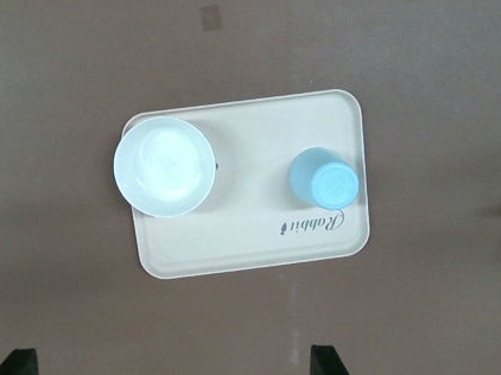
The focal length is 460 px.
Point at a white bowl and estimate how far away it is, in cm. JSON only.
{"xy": [164, 166], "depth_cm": 57.7}
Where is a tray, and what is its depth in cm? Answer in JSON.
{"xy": [249, 243], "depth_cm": 61.3}
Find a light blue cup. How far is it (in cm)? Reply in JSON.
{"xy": [322, 179], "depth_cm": 51.4}
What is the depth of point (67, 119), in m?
0.583
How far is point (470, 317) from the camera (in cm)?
63.6
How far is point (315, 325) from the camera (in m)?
0.632
